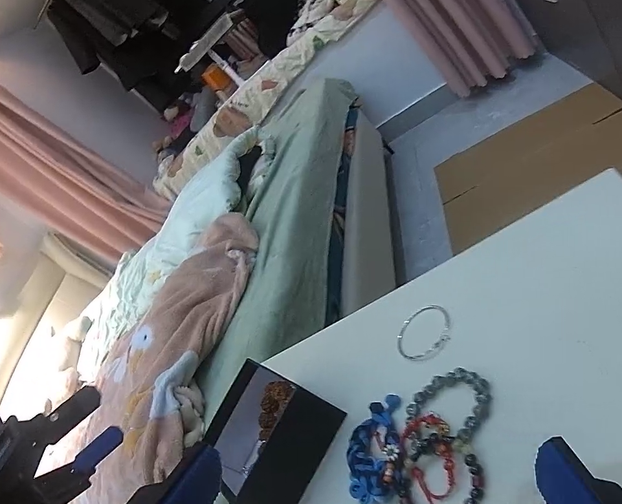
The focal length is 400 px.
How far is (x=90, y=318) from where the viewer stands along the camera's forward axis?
155.7 centimetres

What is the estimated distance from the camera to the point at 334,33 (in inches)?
59.79

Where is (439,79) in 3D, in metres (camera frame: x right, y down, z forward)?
(0.530, -0.791, 1.595)

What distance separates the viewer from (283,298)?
0.617m

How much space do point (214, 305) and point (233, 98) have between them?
1.392 meters

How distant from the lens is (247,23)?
2205mm

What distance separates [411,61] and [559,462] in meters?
1.765

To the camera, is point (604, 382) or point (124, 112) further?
point (124, 112)

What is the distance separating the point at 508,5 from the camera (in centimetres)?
123.1

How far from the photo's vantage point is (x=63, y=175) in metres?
1.920

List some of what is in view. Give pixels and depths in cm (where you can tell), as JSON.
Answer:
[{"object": "box", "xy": [286, 466], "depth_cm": 29.0}, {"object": "green-sheeted bed", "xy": [299, 246], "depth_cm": 72.8}, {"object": "brown beads", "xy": [274, 402]}]

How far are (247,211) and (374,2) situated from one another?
1.122 metres

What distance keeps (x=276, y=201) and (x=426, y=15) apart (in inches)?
40.55

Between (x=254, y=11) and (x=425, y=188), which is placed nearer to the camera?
(x=425, y=188)

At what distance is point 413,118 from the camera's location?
67.75 inches

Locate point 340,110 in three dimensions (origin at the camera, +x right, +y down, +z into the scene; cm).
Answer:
(8.8, -51.2, 137.1)

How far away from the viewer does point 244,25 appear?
2.212 m

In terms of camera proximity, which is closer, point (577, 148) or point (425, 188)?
point (577, 148)
